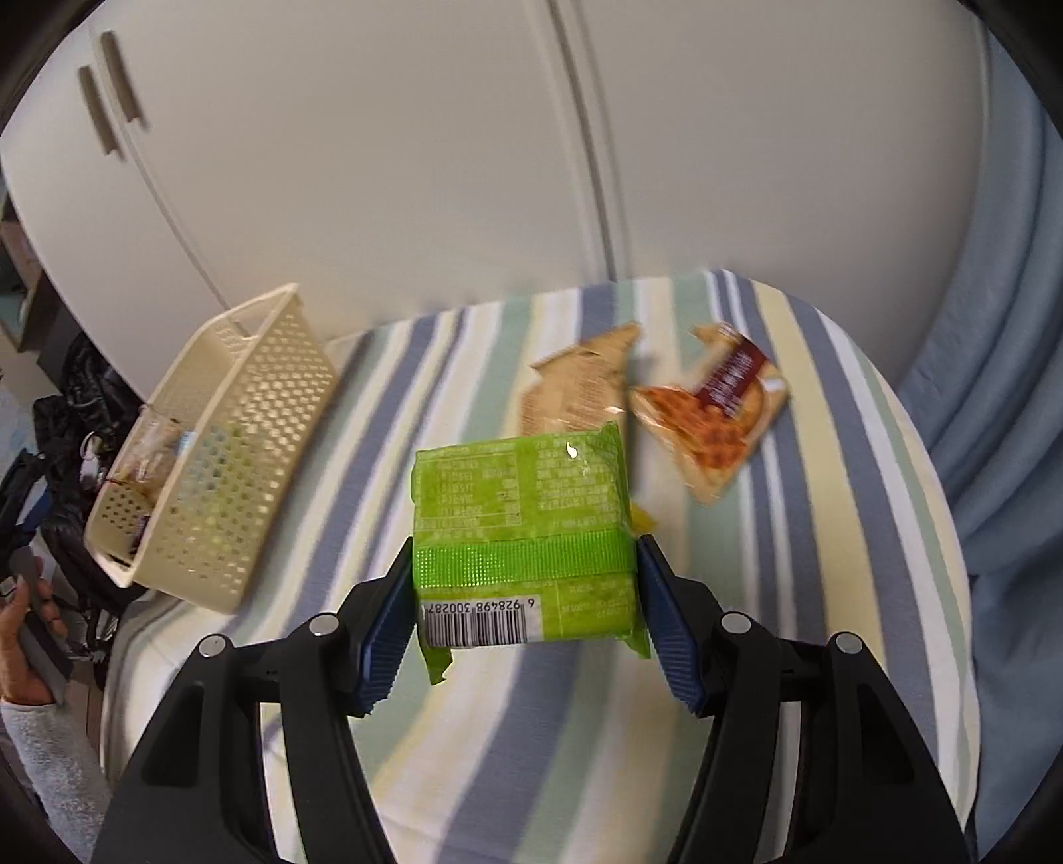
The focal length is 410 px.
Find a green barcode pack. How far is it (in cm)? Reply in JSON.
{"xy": [522, 526], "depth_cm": 11.3}
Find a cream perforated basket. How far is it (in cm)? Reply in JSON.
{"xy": [252, 382], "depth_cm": 26.1}
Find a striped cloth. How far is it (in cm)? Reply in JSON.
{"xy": [559, 751], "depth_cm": 15.2}
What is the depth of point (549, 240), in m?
0.336
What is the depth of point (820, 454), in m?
0.219
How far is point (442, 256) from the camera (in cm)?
35.5
